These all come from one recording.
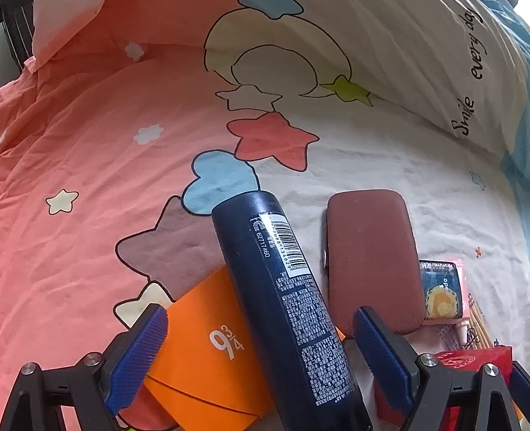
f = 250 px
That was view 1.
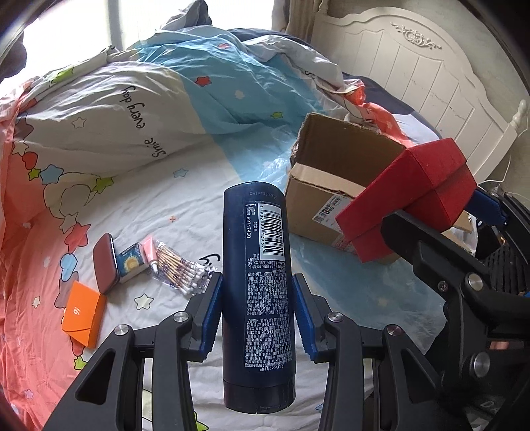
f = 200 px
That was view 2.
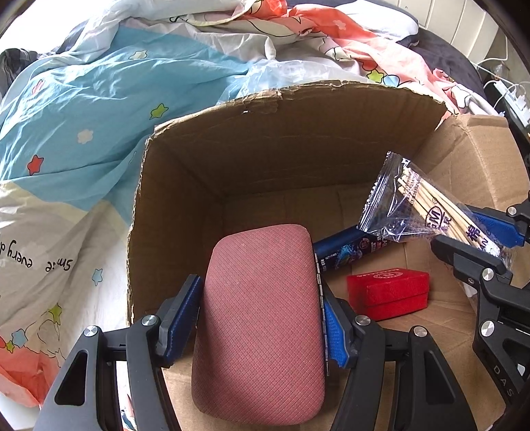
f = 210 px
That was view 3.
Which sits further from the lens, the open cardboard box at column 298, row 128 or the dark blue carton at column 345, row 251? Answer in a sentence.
In this photo, of the dark blue carton at column 345, row 251 and the open cardboard box at column 298, row 128, the more distant one is the dark blue carton.
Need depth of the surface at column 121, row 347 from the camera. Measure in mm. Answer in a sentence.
The camera sees the surface at column 121, row 347 at a depth of 56 mm.
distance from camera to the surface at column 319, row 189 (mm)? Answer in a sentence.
The surface at column 319, row 189 has a depth from the camera of 260 mm.
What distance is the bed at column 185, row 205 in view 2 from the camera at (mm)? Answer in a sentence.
From where the picture was taken, the bed at column 185, row 205 in view 2 is about 379 mm away.
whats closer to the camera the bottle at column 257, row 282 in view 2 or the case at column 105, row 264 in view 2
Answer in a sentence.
Comparing the bottle at column 257, row 282 in view 2 and the case at column 105, row 264 in view 2, the smaller distance from the camera belongs to the bottle.
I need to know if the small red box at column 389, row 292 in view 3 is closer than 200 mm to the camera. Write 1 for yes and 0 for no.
1
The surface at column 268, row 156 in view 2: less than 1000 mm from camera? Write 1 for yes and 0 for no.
1
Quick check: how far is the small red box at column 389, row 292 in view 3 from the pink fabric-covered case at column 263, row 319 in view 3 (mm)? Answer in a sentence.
Measured point to point, the small red box at column 389, row 292 in view 3 and the pink fabric-covered case at column 263, row 319 in view 3 are 125 mm apart.
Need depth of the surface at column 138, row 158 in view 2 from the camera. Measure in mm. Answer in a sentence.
Looking through the camera, the surface at column 138, row 158 in view 2 is about 395 mm away.
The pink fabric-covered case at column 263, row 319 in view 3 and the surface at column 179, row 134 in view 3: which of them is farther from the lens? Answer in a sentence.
Of the pink fabric-covered case at column 263, row 319 in view 3 and the surface at column 179, row 134 in view 3, the more remote from the camera is the surface at column 179, row 134 in view 3.
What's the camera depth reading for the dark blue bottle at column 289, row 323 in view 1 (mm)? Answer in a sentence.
From the lens, the dark blue bottle at column 289, row 323 in view 1 is about 96 mm away.
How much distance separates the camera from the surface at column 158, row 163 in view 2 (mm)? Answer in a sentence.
The distance from the camera to the surface at column 158, row 163 in view 2 is 438 mm.
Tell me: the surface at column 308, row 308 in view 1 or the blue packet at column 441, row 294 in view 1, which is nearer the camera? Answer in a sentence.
Between the blue packet at column 441, row 294 in view 1 and the surface at column 308, row 308 in view 1, the nearer to the camera turns out to be the surface at column 308, row 308 in view 1.
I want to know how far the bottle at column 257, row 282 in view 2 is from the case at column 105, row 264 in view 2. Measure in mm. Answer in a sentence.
The case at column 105, row 264 in view 2 lies at a distance from the bottle at column 257, row 282 in view 2 of about 311 mm.
